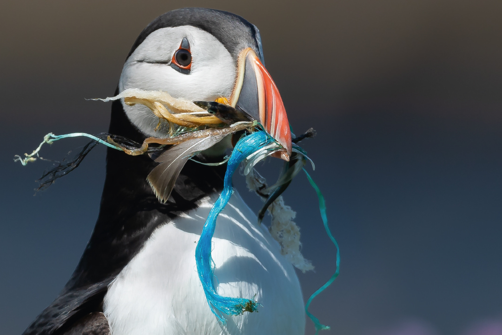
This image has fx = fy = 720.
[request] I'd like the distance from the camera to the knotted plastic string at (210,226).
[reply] around 28.4cm
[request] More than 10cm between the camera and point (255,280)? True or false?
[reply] true
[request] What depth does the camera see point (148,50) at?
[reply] around 31.1cm
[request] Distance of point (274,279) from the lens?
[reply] around 31.4cm
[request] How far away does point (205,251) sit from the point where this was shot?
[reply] around 28.5cm
